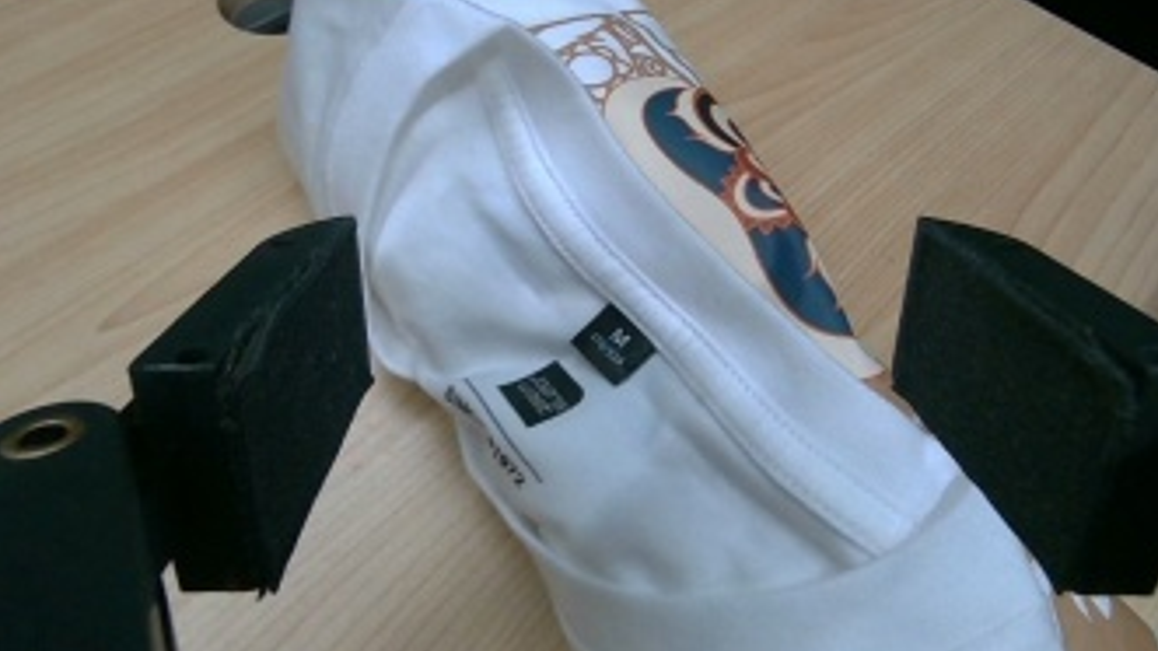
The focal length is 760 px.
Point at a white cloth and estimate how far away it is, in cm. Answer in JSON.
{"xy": [757, 530], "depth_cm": 14.9}
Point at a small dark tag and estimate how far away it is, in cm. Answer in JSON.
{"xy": [613, 344], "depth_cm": 18.0}
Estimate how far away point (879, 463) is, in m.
0.143
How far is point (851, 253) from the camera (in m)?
0.257
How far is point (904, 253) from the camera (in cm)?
25.8
